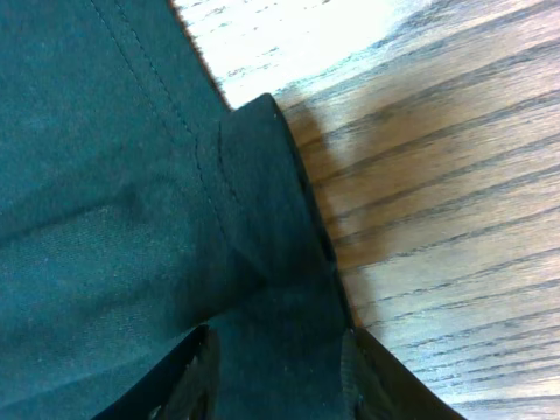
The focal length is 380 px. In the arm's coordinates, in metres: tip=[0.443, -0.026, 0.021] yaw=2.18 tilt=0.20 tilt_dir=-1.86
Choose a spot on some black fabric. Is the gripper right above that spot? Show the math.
Black fabric: at (61, 175)
Spot straight below the gripper: (288, 298)
Gap right in the picture ≈ -0.073 m
Gap up in the picture ≈ 0.037 m
Picture right, in the arm's axes = (cos(yaw), sin(yaw)) = (cos(2.18), sin(2.18)) = (-0.572, 0.820)
Picture up, in the arm's axes = (-sin(yaw), cos(yaw)) = (-0.820, -0.572)
Move = gap right × picture right + gap up × picture up = -0.073 × (-0.572, 0.820) + 0.037 × (-0.820, -0.572) = (0.011, -0.081) m
New position = tip + move = (0.443, -0.026) + (0.011, -0.081) = (0.454, -0.107) m
Distance to move = √(0.011² + (-0.081)²) = 0.082 m
Lined up (within 0.02 m)? 0.082 ≥ 0.02, so no
